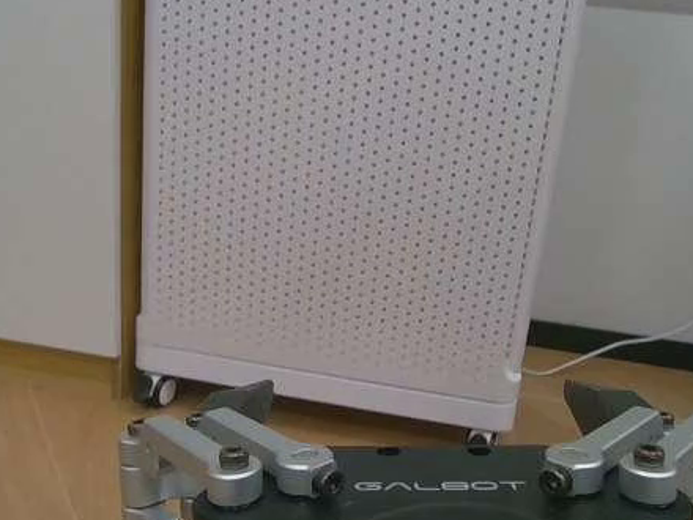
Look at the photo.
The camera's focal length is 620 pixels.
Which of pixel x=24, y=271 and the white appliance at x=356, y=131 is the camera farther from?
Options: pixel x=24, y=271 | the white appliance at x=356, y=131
pixel x=24, y=271
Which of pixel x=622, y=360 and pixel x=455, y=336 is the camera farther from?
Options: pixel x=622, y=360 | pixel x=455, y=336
pixel x=622, y=360
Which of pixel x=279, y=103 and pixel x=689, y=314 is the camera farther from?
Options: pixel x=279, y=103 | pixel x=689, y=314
pixel x=689, y=314
